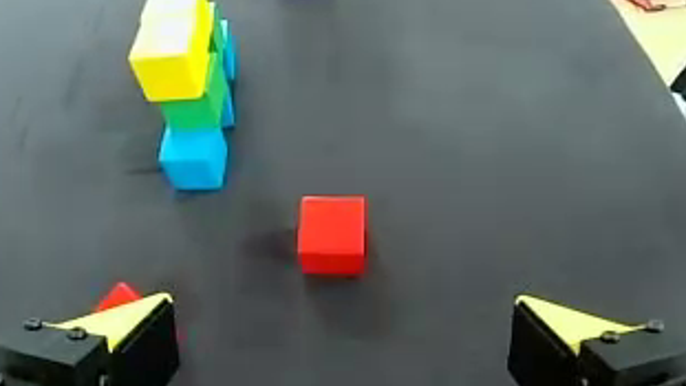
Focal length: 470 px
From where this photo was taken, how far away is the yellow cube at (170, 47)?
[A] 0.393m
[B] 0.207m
B
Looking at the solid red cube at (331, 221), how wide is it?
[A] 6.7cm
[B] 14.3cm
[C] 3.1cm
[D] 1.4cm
C
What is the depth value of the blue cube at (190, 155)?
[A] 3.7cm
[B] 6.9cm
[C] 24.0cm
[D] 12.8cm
C
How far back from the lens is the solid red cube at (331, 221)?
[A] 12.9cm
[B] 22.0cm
B
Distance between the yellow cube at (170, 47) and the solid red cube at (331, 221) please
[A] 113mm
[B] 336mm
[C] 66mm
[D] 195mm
A
